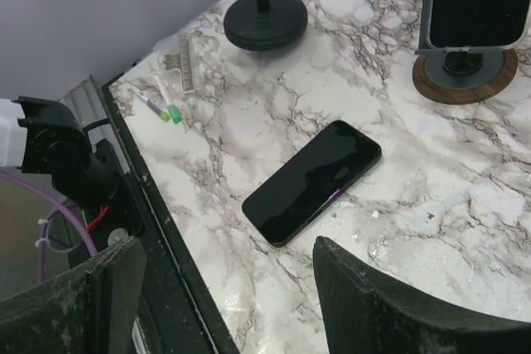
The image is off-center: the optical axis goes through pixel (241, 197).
Find x, y, z, in inches, such that the black phone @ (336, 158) is at the fingertip point plus (x, y, z) along the camera axes x forward, y left, z up.

(9.2, -4.1, 2.3)

